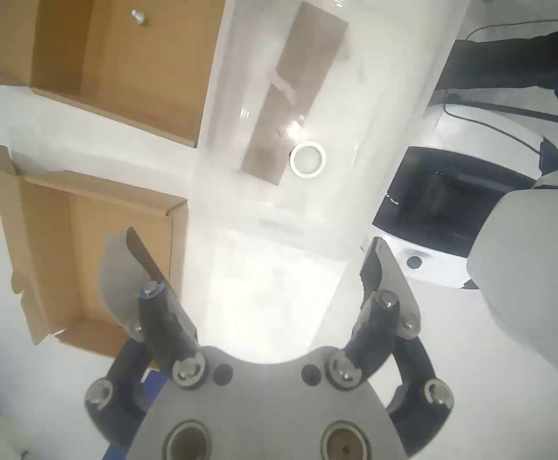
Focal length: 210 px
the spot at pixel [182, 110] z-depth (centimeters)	27.4
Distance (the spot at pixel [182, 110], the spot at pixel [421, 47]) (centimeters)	31.5
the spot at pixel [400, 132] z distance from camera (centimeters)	27.7
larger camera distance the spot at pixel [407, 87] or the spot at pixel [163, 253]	spot at pixel [163, 253]
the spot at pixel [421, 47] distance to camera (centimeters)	23.8
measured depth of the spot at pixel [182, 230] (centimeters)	32.7
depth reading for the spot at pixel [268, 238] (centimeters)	24.5
